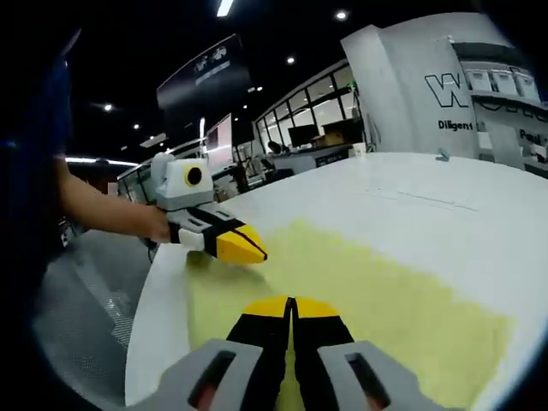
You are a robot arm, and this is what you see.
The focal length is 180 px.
(1) Looking at this photo, what's the depth of point (275, 118)? Answer in centimetres. Leave out the unit.
Solution: 531
(2) Point (312, 97) further away than point (299, 169)? Write 1 for yes and 0 for no.
Solution: 1
(3) From the camera, how far is point (169, 254)? Answer in centimetres. Leave out the unit.
Solution: 36
